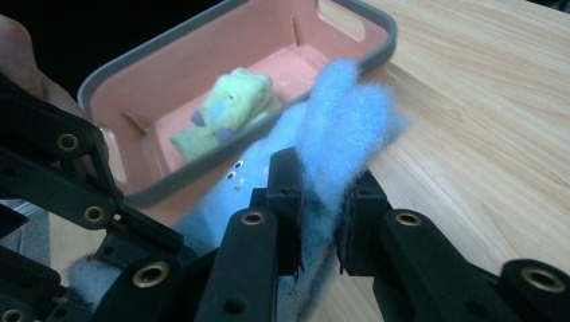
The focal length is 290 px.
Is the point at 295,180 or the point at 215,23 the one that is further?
the point at 215,23

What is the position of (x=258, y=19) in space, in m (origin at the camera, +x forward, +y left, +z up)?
(0.352, 0.031, 0.171)

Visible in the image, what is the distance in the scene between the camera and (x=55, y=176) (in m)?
0.083

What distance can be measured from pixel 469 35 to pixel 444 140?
158 millimetres

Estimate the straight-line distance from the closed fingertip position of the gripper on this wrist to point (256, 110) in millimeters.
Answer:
178

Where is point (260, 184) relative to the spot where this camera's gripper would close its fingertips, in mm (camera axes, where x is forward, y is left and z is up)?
(1, 18, -3)

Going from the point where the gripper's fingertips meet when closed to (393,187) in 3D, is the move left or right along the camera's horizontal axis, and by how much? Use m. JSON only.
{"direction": "right", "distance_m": 0.085}

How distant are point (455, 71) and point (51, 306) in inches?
14.30

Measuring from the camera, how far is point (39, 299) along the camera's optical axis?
0.297ft

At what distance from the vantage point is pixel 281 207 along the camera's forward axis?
0.247 ft

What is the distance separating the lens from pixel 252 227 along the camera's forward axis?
67 millimetres

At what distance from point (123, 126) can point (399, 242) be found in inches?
13.39

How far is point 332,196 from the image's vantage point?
0.085 meters

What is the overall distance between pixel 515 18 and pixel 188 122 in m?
0.399

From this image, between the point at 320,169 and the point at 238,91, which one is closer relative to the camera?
the point at 320,169

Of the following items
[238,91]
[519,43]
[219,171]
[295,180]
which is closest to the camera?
[295,180]

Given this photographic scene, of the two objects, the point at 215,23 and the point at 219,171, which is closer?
the point at 219,171

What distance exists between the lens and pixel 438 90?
0.300 meters

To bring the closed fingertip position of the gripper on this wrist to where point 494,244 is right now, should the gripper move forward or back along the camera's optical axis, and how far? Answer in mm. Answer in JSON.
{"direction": "forward", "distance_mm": 97}

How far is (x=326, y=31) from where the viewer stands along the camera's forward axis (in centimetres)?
33.1

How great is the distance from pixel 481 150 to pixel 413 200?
3.06 inches

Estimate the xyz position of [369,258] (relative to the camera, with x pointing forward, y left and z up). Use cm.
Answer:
(8.0, -2.3, -2.7)

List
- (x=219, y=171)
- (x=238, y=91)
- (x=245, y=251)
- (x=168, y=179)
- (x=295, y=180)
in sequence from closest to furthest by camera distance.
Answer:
(x=245, y=251), (x=295, y=180), (x=168, y=179), (x=219, y=171), (x=238, y=91)

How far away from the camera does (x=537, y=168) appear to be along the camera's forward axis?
0.233 m

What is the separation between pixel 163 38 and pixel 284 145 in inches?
10.88

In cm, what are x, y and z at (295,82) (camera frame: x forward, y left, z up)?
(35.0, -1.3, 9.4)

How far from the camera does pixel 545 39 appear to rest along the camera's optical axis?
12.06 inches
